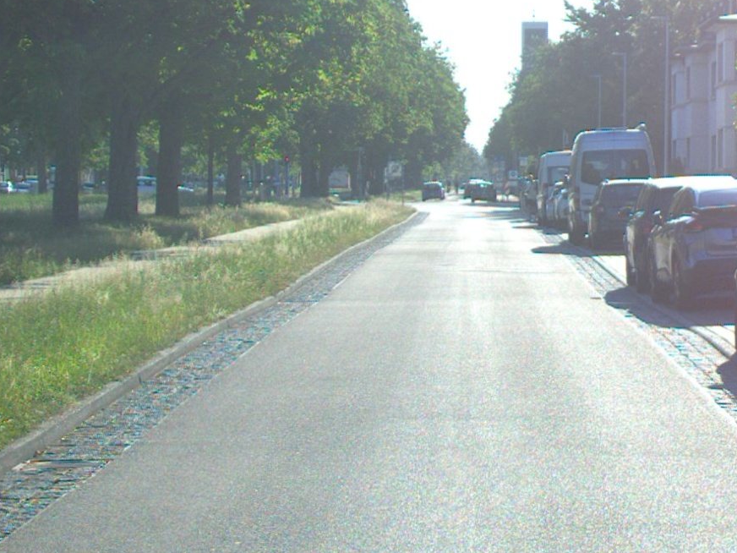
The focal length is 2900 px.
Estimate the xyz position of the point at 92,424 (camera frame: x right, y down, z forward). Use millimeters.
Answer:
(-1785, 950, 18909)

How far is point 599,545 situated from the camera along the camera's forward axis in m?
12.7

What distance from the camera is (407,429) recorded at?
60.3 ft

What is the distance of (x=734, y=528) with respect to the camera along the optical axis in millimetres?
13448

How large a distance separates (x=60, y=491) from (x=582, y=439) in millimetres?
3787

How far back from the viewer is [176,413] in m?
20.3

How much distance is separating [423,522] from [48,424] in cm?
493

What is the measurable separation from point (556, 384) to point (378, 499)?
7.70m

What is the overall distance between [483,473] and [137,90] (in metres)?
55.5

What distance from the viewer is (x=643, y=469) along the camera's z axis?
16268mm

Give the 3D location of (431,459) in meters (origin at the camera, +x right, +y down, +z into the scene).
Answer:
(0.36, 1.04, 16.66)

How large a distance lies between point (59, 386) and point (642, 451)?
4.61 m

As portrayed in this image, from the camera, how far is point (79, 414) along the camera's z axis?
18.9 meters

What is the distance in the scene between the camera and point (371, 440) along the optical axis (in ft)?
58.4

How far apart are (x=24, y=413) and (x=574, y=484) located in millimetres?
3771

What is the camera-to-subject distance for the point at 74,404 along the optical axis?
63.9ft

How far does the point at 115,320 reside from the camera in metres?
25.9

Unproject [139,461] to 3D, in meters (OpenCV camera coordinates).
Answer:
(-1.34, 1.07, 17.02)
